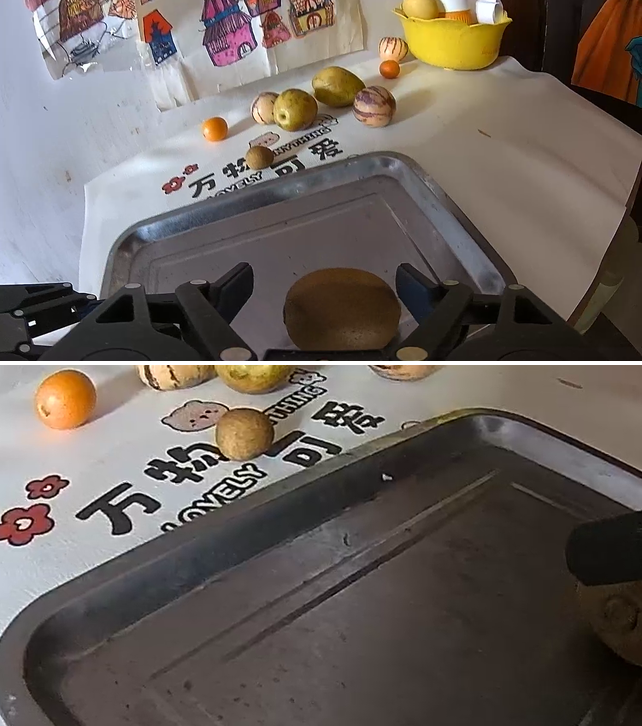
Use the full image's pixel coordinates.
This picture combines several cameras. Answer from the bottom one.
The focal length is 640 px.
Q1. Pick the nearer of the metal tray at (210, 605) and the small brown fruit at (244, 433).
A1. metal tray

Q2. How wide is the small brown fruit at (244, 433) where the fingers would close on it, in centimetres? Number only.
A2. 3.0

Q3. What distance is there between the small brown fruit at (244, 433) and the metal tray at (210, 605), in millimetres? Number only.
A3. 109

